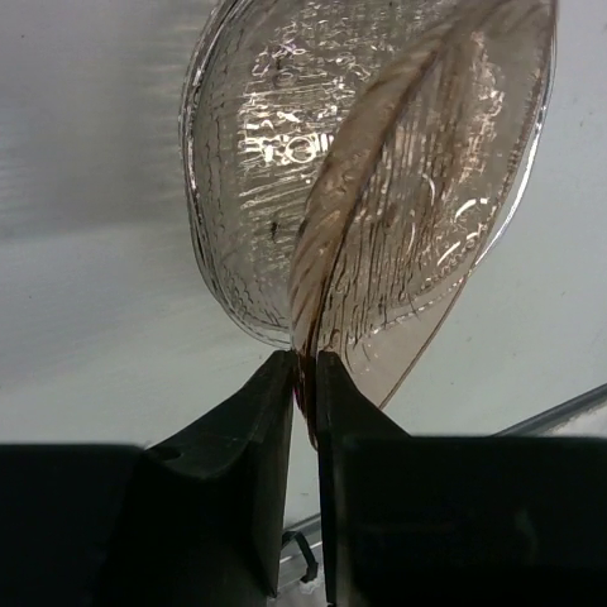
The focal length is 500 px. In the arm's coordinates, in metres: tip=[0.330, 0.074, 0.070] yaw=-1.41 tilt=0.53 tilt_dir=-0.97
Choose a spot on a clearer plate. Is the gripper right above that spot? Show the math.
Clearer plate: pixel (245, 152)
Going straight down, the gripper lands at: (303, 364)
Offset right in the picture ≈ 0.007 m, ignoring height (the point only appears left of the landing spot because of the viewpoint)
Offset up in the picture ≈ 0.045 m
Picture right, in the arm's axes = (cos(yaw), sin(yaw)) = (cos(-1.41), sin(-1.41)) = (0.160, -0.987)
Picture up, in the arm's axes = (-sin(yaw), cos(yaw)) = (0.987, 0.160)
Move = offset right × picture right + offset up × picture up = 0.007 × (0.160, -0.987) + 0.045 × (0.987, 0.160) = (0.046, 0.000) m
New position = tip + move = (0.330, 0.074) + (0.046, 0.000) = (0.376, 0.074) m
Distance to move = √(0.046² + 0.000²) = 0.046 m
Lined up (within 0.02 m)? 0.046 ≥ 0.02, so no
